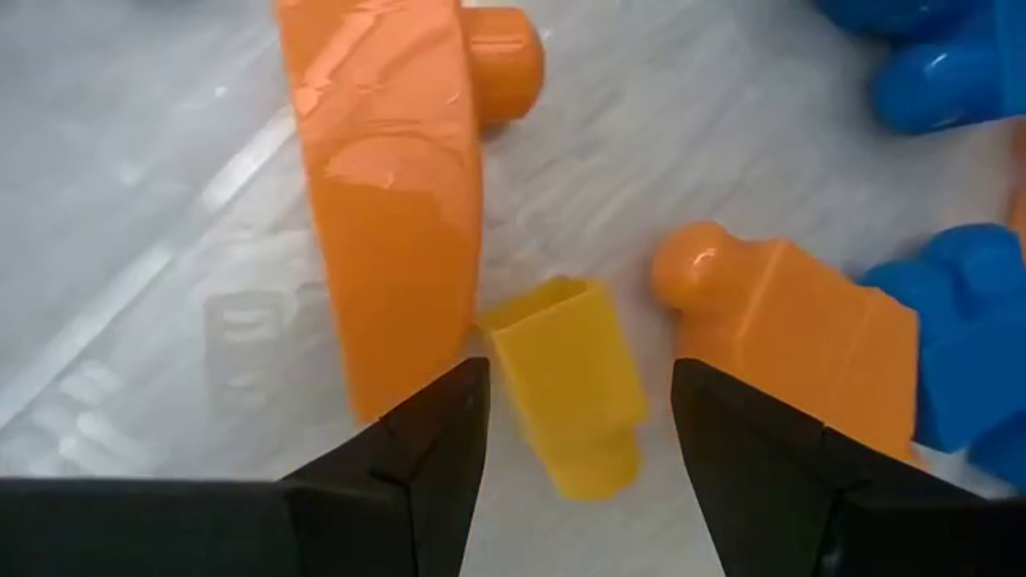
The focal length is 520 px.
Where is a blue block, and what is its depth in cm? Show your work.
Position in the image: (959, 282)
Edge pixels: (933, 238), (996, 425)
Size in pixels = √((996 - 933)² + (425 - 238)²) = 197 px
Actual size ≈ 6.6 cm
Distance from the camera = focal length × actual size / size in pixels = 520 × 6.6 / 197 = 17.4 cm
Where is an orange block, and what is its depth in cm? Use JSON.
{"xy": [810, 335], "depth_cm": 14.8}
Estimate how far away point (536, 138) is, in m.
0.154
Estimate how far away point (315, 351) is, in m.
0.142
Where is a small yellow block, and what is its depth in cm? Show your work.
Position in the image: (553, 330)
Edge pixels: (520, 413), (634, 366)
Size in pixels = √((634 - 520)² + (413 - 366)²) = 123 px
Actual size ≈ 3.2 cm
Distance from the camera = focal length × actual size / size in pixels = 520 × 3.2 / 123 = 13.5 cm
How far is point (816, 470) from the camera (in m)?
0.061
